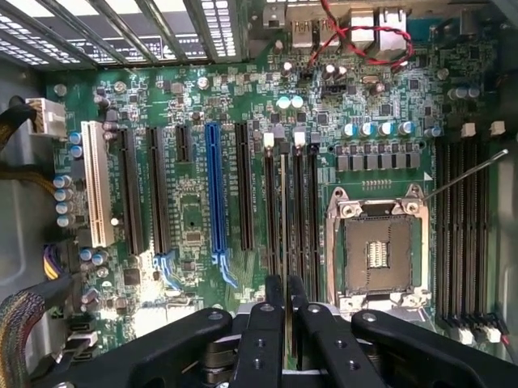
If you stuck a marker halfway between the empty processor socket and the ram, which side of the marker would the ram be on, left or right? left
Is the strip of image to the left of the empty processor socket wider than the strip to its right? yes
